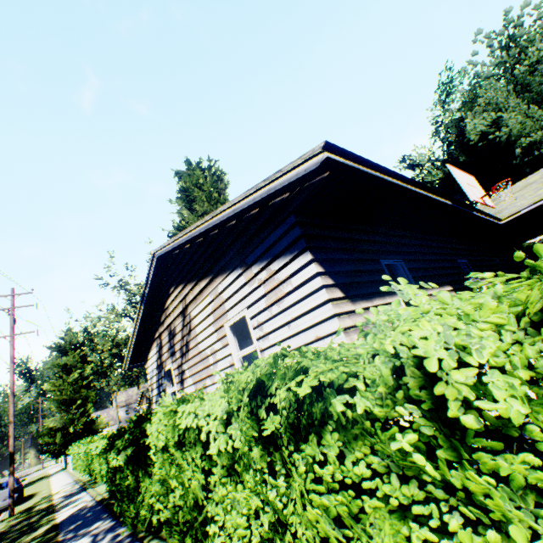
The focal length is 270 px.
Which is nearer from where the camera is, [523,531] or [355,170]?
[523,531]

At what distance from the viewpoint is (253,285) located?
18.1 ft

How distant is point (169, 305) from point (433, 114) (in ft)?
106

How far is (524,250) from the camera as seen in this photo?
106 feet

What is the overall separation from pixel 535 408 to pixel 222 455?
3.19 m

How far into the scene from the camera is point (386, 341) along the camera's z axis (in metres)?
1.54

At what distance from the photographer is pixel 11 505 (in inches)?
510

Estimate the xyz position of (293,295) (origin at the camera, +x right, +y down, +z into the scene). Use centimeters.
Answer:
(37, 42, 466)

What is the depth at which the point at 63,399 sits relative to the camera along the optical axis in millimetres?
32406

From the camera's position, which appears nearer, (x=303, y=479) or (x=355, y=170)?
(x=303, y=479)

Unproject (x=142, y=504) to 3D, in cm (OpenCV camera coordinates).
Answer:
(-267, 480, 559)

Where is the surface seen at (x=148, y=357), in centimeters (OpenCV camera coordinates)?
(-504, 354, 1116)

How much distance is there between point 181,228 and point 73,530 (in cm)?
1573

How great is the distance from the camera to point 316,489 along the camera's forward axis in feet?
6.11

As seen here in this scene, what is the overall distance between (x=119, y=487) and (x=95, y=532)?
1155 millimetres

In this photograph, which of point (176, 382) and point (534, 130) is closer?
point (176, 382)

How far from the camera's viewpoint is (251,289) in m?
5.58

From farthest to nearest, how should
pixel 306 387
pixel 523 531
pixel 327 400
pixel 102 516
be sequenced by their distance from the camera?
pixel 102 516 > pixel 327 400 > pixel 306 387 > pixel 523 531

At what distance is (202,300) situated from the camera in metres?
7.30

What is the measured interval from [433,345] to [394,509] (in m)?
1.16

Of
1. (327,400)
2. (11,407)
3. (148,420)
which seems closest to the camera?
(327,400)

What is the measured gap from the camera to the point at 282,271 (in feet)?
15.9

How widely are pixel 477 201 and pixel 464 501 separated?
6.52 metres
